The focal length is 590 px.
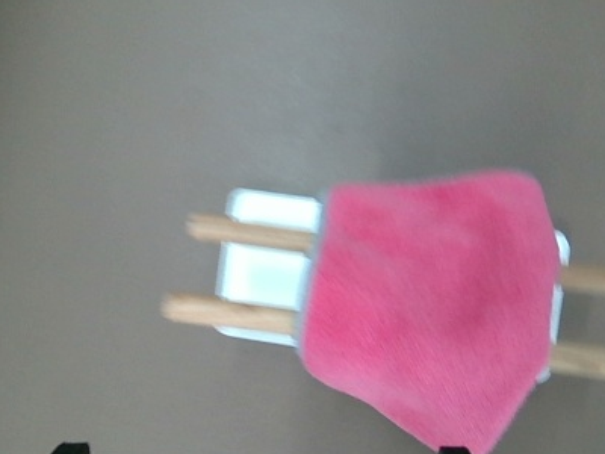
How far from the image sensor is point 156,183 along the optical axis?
1.437ft

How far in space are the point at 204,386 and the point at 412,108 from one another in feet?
0.834

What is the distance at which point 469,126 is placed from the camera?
0.419 meters

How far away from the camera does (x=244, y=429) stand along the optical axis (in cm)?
43.1

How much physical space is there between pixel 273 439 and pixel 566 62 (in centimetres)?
34.4

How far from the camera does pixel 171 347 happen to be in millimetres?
436

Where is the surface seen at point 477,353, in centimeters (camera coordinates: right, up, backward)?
(8.1, -5.9, -27.1)

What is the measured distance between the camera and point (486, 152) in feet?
1.373

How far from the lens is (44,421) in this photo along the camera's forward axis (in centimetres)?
44.3

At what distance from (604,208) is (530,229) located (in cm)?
13.5

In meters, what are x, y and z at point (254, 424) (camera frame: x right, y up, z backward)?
(-0.035, -0.145, -0.430)

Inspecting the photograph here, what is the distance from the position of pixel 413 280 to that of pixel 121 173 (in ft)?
0.824

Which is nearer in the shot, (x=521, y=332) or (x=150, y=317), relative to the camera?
(x=521, y=332)

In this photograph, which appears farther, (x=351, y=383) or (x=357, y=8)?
(x=357, y=8)

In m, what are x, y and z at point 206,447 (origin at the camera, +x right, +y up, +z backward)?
(-0.071, -0.163, -0.433)

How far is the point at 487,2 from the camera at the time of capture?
41.9 cm

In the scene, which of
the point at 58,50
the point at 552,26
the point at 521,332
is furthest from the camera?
the point at 58,50

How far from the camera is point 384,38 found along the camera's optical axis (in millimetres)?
425

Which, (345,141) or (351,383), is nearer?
(351,383)

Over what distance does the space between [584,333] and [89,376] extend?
0.364m

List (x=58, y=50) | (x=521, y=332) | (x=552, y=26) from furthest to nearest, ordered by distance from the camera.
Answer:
(x=58, y=50)
(x=552, y=26)
(x=521, y=332)

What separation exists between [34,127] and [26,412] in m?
0.217

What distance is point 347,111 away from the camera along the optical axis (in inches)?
16.80
